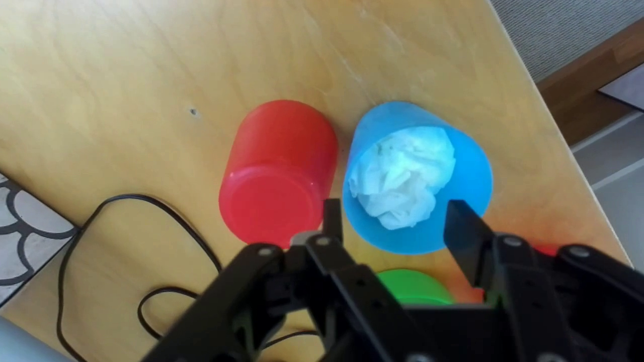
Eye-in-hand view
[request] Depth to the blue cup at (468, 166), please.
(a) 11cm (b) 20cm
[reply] b
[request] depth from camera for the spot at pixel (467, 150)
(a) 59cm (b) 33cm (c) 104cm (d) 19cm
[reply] d
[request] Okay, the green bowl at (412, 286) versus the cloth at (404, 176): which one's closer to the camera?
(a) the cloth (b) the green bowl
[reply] a
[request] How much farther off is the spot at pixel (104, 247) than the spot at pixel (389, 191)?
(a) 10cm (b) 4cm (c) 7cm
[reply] a
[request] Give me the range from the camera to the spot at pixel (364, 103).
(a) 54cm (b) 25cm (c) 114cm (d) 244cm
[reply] b
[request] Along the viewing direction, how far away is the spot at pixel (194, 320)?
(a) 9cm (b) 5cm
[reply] a
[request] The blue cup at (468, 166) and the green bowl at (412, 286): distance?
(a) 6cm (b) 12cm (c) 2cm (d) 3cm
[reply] b
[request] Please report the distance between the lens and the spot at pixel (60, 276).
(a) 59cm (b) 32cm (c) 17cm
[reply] b
